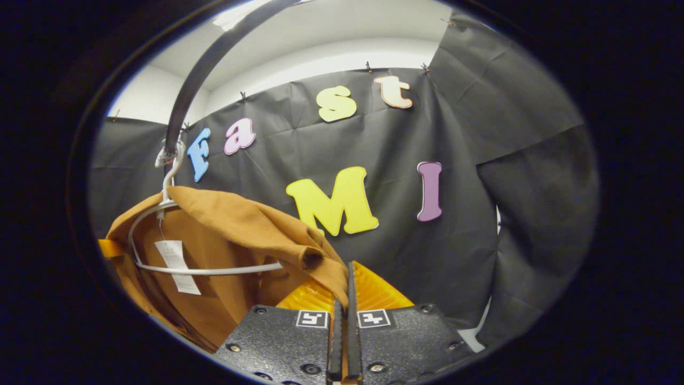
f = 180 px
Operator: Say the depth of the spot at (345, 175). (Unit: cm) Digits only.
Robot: 66.6
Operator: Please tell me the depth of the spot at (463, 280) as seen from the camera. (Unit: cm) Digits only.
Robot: 63.8
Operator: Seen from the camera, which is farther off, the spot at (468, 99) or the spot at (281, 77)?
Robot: spot at (281, 77)
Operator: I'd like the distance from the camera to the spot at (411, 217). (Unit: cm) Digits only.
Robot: 65.4
